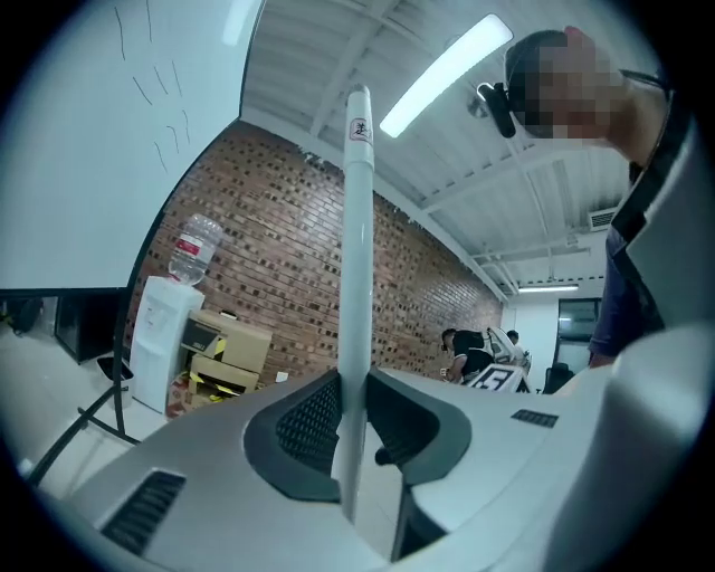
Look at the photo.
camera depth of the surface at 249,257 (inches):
47.8
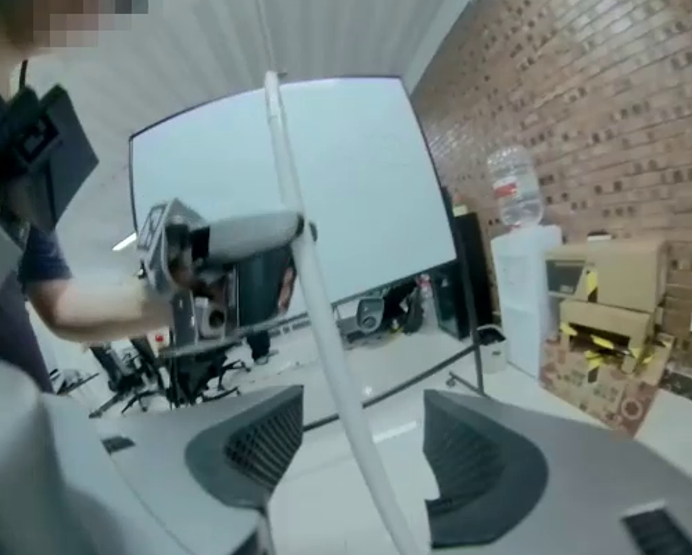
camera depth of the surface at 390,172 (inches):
29.7
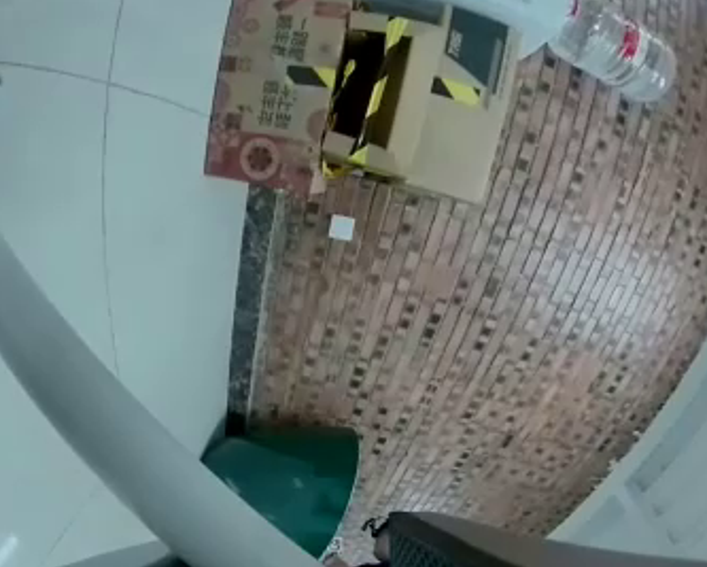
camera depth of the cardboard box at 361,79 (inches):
30.3
